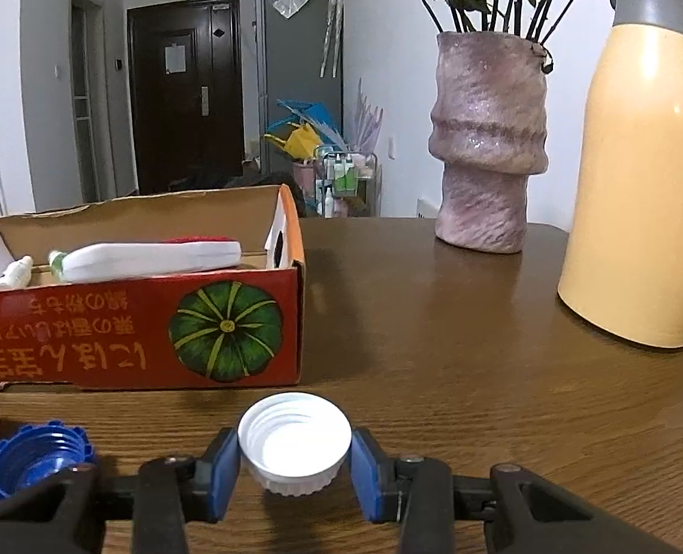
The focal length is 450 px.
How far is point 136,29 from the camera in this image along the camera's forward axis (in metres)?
3.76

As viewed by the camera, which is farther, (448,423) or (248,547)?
(448,423)

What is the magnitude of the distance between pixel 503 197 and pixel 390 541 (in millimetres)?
394

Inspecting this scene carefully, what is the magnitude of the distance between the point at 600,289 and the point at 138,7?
4.94 metres

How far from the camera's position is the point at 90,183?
324.9 centimetres

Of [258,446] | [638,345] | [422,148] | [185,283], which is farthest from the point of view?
[422,148]

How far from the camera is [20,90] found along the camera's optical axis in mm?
1992

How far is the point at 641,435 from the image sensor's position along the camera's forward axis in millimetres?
203

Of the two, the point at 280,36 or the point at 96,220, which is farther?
the point at 280,36

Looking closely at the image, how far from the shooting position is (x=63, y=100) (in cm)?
263.6

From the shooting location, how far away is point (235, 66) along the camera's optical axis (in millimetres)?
4158

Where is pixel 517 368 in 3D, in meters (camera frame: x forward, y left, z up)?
(0.266, -0.114, -0.055)

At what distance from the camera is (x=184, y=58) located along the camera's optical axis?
157.79 inches

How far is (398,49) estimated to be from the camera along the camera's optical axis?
5.247 feet

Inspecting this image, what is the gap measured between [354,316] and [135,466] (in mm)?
193

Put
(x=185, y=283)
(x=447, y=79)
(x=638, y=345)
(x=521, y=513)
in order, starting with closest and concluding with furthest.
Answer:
1. (x=521, y=513)
2. (x=185, y=283)
3. (x=638, y=345)
4. (x=447, y=79)

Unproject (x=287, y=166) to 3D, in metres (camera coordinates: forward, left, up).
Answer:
(2.867, 0.344, 0.732)

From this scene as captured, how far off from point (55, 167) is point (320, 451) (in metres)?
3.24

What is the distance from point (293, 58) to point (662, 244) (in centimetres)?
286.4

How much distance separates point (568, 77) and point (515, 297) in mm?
526

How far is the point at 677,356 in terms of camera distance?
0.28 meters

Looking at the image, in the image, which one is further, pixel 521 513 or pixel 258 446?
pixel 258 446

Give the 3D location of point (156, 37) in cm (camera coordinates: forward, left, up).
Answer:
(384.7, 181.0, 255.3)
